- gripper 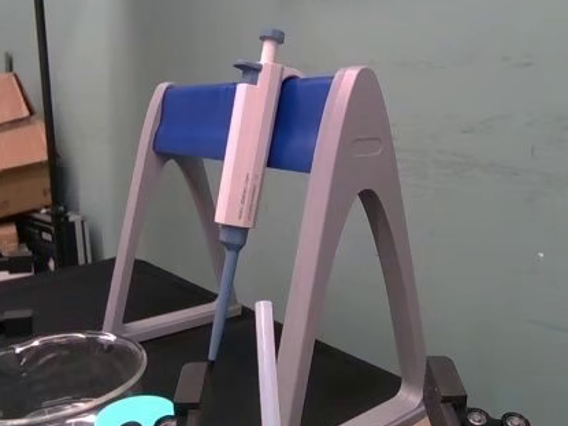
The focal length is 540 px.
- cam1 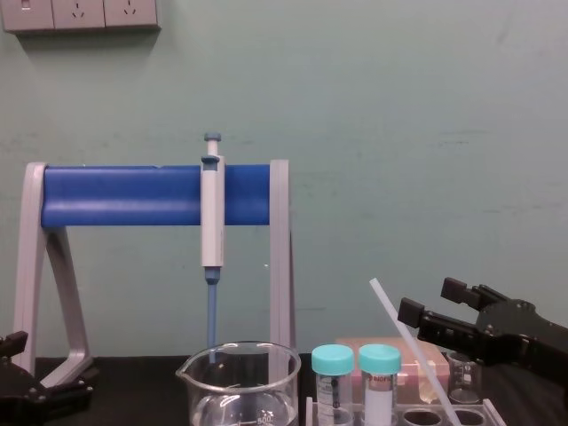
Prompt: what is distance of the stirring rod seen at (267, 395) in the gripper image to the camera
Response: 202 millimetres.

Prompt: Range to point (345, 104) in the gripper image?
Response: 336 millimetres.

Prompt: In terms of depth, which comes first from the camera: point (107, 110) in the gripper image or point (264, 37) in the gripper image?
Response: Point (264, 37) in the gripper image.

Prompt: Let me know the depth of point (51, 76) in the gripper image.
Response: 1858 millimetres.

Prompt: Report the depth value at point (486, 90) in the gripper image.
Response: 678 millimetres.

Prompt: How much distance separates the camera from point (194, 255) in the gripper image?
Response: 1298 millimetres.

